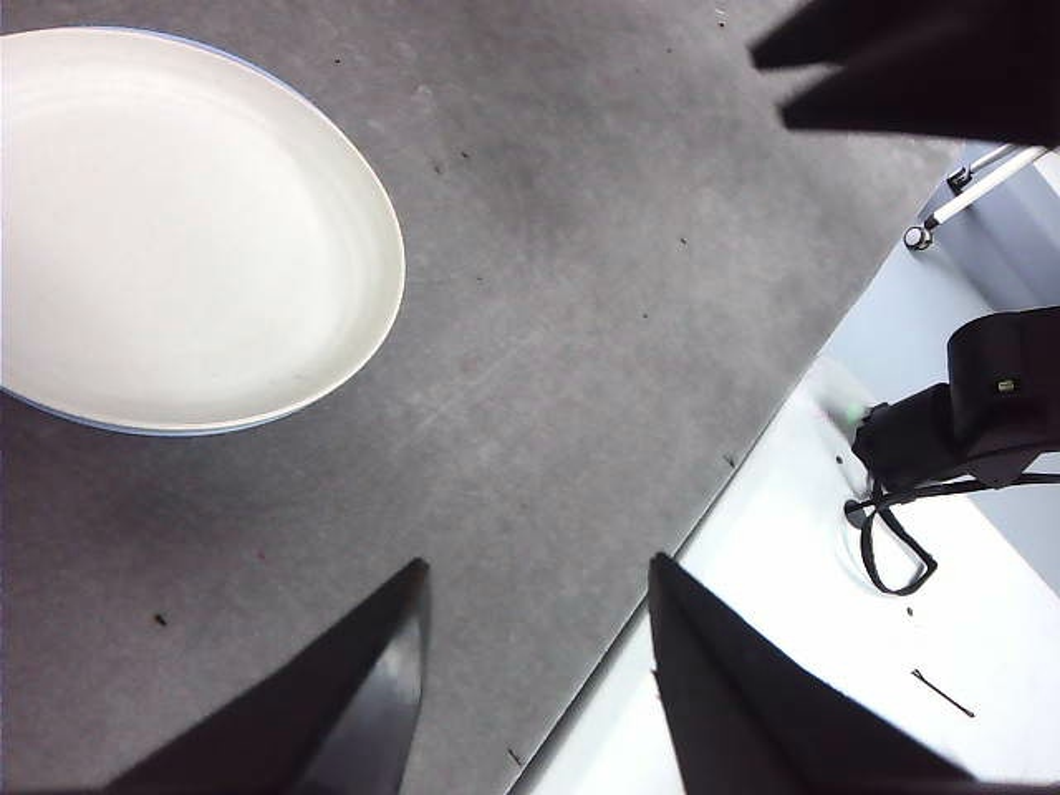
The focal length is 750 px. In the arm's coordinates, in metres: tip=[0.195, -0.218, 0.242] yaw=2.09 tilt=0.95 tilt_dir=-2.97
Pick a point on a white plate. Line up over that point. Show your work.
White plate: at (204, 257)
Going straight down, the gripper lands at: (304, 725)
Error right in the picture ≈ -0.077 m
Error up in the picture ≈ 0.184 m
Picture right, in the arm's axes = (cos(yaw), sin(yaw)) = (cos(2.09), sin(2.09)) = (-0.496, 0.868)
Picture up, in the arm's axes = (-sin(yaw), cos(yaw)) = (-0.868, -0.496)
Move = error right · picture right + error up · picture up = -0.077 · (-0.496, 0.868) + 0.184 · (-0.868, -0.496) = (-0.122, -0.158) m
Goal = tip + move = (0.195, -0.218) + (-0.122, -0.158) = (0.073, -0.376) m
Distance to move = √((-0.122)² + (-0.158)²) = 0.200 m
Lined up before moving (within 0.02 m)? 0.200 ≥ 0.02, so no
